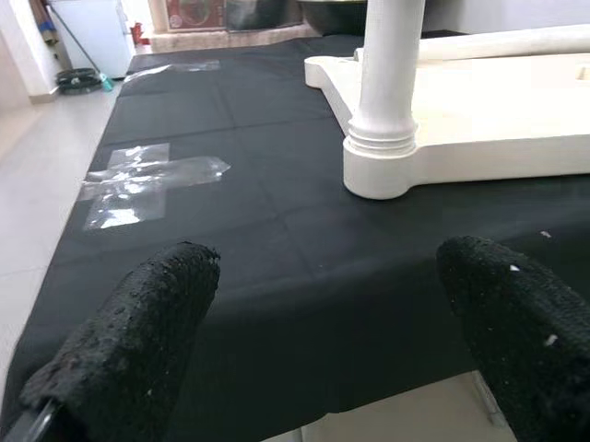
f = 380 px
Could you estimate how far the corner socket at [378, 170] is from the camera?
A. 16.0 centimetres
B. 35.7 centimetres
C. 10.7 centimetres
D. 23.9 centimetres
D
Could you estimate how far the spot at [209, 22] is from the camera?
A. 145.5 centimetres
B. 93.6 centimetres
B
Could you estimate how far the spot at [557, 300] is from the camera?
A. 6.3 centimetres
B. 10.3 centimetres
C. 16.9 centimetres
A
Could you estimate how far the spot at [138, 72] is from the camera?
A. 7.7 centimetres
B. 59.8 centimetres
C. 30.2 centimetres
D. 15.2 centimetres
B
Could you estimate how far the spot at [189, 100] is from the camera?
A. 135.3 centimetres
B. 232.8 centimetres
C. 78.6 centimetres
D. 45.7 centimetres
D
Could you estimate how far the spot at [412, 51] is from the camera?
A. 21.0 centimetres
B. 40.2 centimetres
A
